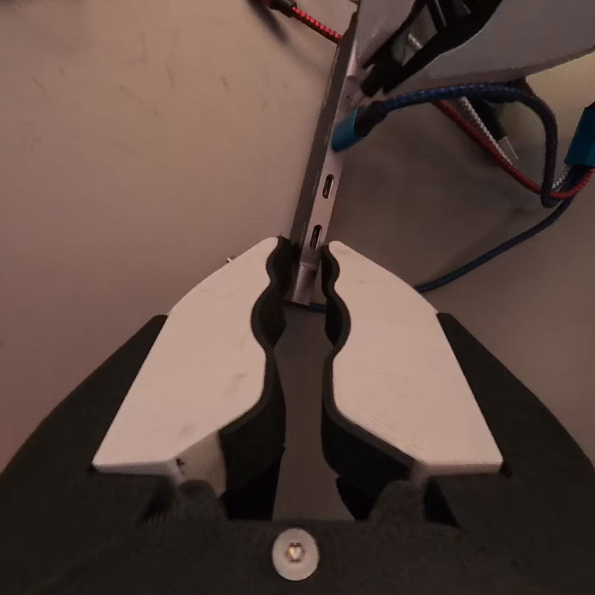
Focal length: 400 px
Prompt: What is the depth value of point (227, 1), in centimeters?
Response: 16.3 cm

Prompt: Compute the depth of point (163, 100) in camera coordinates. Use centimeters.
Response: 15.6 cm

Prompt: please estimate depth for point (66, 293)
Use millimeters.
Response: 146 mm

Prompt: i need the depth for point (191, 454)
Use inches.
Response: 2.7 in

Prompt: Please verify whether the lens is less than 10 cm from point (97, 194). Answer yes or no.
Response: no

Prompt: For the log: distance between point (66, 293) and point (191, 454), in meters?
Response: 0.105 m

